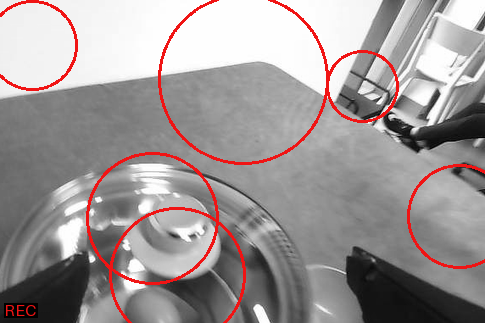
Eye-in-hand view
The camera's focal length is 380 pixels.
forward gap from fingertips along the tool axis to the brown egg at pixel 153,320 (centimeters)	16.1
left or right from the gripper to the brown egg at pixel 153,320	left
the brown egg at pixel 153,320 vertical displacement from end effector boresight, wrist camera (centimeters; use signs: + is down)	15.9
